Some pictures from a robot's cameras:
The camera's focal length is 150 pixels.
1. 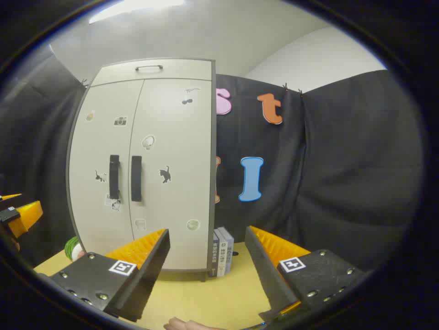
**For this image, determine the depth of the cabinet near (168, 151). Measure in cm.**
Approximately 41.7 cm.

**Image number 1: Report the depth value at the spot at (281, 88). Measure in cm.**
Approximately 93.5 cm.

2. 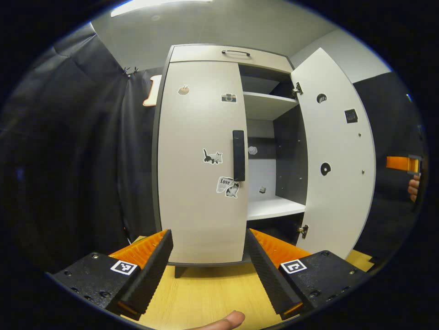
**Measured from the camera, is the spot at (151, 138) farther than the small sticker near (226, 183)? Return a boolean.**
True

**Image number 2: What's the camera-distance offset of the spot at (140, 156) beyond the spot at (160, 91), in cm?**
Approximately 39.3 cm.

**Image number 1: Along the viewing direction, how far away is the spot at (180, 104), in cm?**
Approximately 43.1 cm.

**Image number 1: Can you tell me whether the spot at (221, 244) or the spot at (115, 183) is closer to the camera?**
The spot at (115, 183).

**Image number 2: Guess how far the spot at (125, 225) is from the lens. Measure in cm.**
Approximately 73.4 cm.

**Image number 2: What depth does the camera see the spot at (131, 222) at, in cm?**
Approximately 74.3 cm.

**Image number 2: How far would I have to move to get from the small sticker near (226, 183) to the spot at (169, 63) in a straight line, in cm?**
Approximately 49.2 cm.

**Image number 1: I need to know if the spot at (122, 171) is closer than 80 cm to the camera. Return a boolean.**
True

